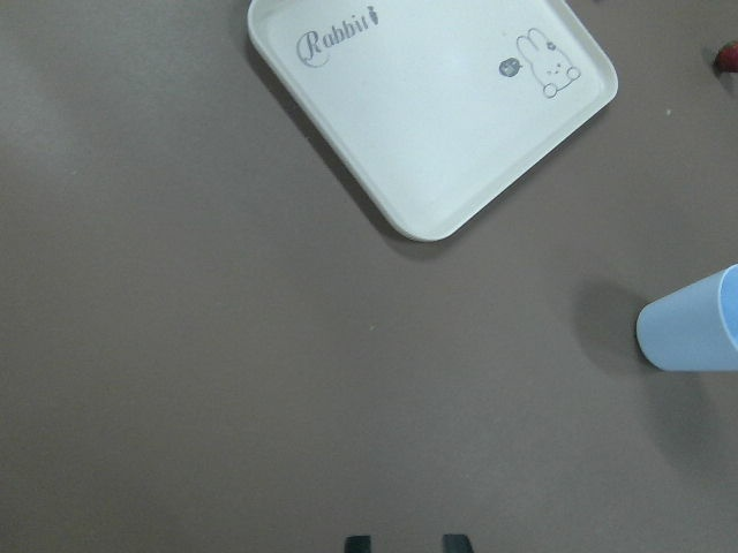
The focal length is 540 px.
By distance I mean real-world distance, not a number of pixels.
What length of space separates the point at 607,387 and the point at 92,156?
1.299 ft

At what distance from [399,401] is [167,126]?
231 mm

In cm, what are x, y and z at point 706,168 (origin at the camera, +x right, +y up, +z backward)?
(34.4, 11.3, -54.7)

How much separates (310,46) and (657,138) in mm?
355

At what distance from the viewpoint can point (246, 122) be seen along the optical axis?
363 millimetres

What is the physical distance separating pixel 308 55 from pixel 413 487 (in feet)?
1.02

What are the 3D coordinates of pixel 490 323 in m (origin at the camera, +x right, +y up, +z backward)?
(0.089, -0.032, -0.393)

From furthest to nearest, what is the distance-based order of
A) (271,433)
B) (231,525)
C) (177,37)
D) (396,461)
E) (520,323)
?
(520,323)
(177,37)
(396,461)
(271,433)
(231,525)

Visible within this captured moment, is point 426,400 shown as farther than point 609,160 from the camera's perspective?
No

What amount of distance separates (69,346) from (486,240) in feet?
0.94

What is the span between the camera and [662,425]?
42.8 centimetres

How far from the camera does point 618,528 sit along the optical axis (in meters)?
0.39

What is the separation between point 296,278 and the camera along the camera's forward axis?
346 millimetres

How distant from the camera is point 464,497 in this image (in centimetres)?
34.7

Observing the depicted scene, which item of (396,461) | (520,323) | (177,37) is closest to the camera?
(396,461)

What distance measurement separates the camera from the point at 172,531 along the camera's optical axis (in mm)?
280

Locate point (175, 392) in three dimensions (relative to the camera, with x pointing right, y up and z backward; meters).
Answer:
(-0.108, -0.063, -0.300)

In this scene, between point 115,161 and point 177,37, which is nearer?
point 115,161

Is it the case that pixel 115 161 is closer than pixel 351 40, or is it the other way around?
pixel 115 161

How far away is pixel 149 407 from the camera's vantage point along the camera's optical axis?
0.961 ft

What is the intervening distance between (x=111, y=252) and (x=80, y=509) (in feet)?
0.45

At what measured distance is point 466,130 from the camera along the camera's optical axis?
0.43 m

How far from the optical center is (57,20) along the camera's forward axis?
0.33m
